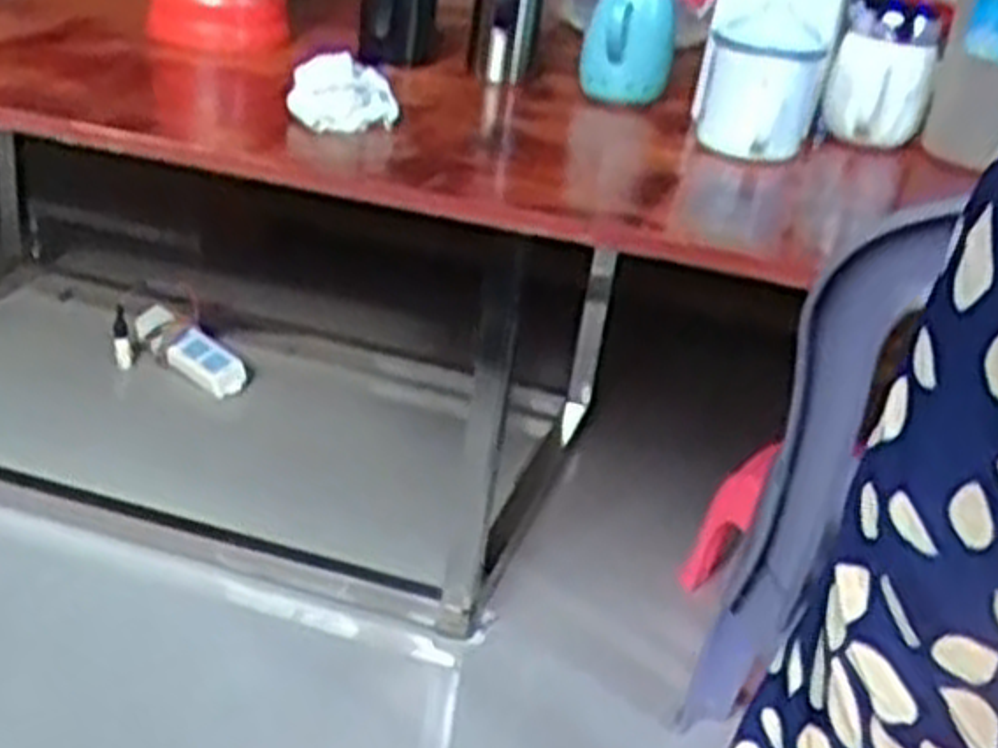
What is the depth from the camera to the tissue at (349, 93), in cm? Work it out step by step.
Edges: (285, 101), (397, 101)
True size across the view ≈ 9.1 cm
Size in pixels = 397 - 285 = 112 px
Focal length ≈ 1350 px
Distance = focal length * true size / size in pixels = 1350 * 9.1 / 112 = 109.7 cm
